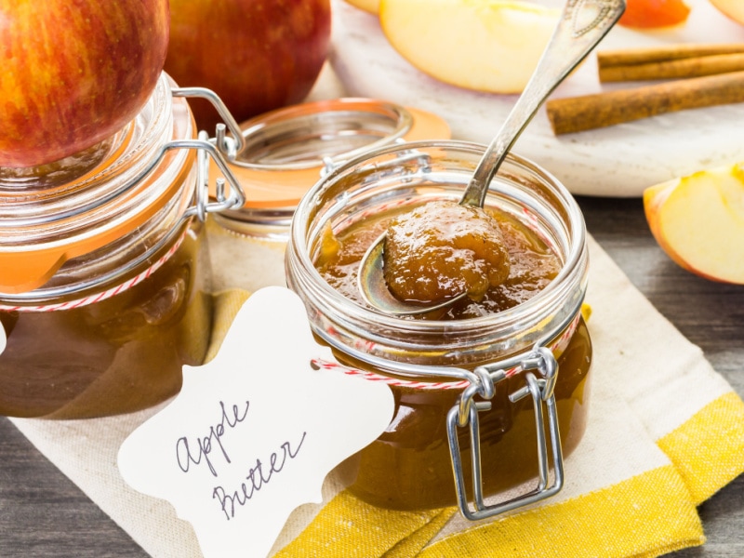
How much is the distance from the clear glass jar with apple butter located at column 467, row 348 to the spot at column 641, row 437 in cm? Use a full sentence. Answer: The Euclidean distance from the clear glass jar with apple butter located at column 467, row 348 to the spot at column 641, row 437 measures 9.1 centimeters.
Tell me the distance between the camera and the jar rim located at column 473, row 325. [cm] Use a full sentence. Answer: From where the picture was taken, the jar rim located at column 473, row 325 is about 35.4 centimeters away.
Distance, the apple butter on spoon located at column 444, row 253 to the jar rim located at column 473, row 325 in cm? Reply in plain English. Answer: Straight-line distance, the apple butter on spoon located at column 444, row 253 to the jar rim located at column 473, row 325: 2.8 centimeters.
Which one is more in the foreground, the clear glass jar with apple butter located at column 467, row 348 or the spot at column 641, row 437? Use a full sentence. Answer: Comparing the clear glass jar with apple butter located at column 467, row 348 and the spot at column 641, row 437, the smaller distance from the camera belongs to the clear glass jar with apple butter located at column 467, row 348.
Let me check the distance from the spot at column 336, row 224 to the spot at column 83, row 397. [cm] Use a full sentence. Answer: The estimated distance from the spot at column 83, row 397 to the spot at column 336, row 224 is 9.5 centimeters.
